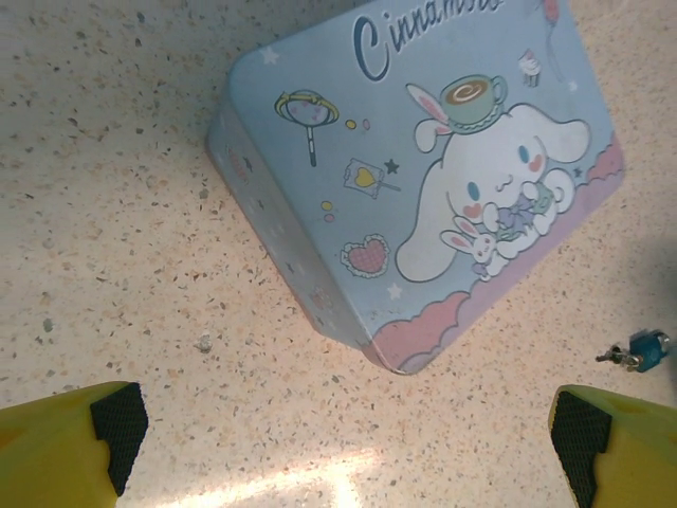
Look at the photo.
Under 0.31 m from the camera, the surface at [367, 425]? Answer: yes
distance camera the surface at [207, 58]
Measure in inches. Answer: 7.8 in
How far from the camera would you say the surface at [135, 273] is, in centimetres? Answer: 18.4 cm
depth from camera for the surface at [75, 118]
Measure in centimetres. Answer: 17.5 cm
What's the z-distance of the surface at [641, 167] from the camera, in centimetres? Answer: 34.7 cm
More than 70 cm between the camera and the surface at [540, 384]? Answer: no
